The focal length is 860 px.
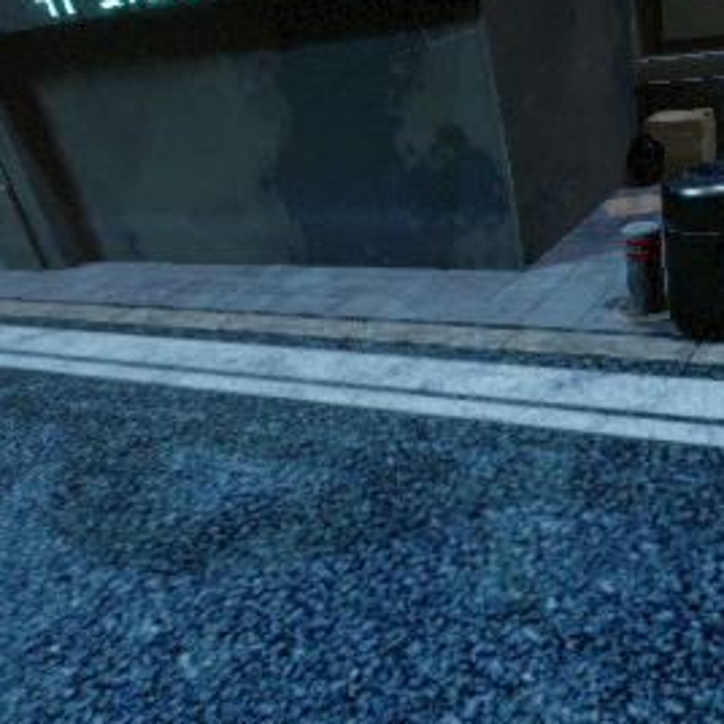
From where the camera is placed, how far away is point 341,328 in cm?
649

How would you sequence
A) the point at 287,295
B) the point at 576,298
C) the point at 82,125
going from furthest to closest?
the point at 82,125, the point at 287,295, the point at 576,298

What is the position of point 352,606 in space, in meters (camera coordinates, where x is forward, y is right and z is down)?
(3.61, -0.02, 1.04)

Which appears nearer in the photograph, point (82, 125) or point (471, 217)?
point (471, 217)

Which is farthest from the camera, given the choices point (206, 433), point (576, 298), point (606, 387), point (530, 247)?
point (530, 247)

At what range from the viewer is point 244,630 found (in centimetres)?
366

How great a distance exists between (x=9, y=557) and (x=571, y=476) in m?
2.87

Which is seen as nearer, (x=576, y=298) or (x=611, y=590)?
(x=611, y=590)

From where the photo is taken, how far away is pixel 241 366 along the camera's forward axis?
6.33m

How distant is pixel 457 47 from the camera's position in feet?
20.2

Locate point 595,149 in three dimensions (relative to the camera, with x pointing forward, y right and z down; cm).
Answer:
(753, 209, -184)

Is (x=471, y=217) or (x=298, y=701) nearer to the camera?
(x=298, y=701)

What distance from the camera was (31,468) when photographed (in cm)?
561

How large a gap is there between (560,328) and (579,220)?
7.09 ft

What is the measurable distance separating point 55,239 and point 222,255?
6.59ft

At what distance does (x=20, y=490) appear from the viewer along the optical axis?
5.38 m

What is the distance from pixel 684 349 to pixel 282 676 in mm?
2996

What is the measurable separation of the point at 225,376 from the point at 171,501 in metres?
1.54

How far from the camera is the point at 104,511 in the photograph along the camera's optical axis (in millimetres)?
4895

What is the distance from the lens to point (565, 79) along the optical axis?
6974 millimetres

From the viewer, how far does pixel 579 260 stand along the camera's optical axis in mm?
6570

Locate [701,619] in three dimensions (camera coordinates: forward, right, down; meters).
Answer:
(2.98, 1.26, 0.96)

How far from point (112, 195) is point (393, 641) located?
675 cm
